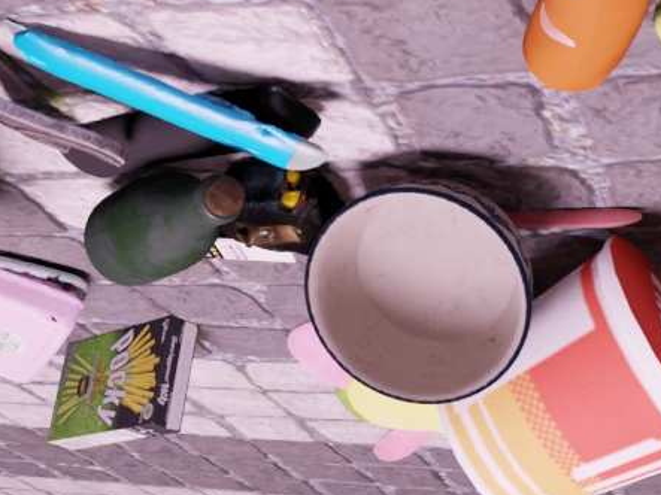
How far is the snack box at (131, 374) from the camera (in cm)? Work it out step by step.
Endpoints: (59, 382), (188, 382)
True span ≈ 9.7 cm
Span in pixels = 188 - 59 = 129 px
Focal length ≈ 1370 px
Distance = focal length * true span / span in pixels = 1370 * 9.7 / 129 = 103.0 cm
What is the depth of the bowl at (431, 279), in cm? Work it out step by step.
Endpoints: (304, 291), (532, 291)
True span ≈ 11.8 cm
Span in pixels = 532 - 304 = 228 px
Distance = focal length * true span / span in pixels = 1370 * 11.8 / 228 = 70.9 cm
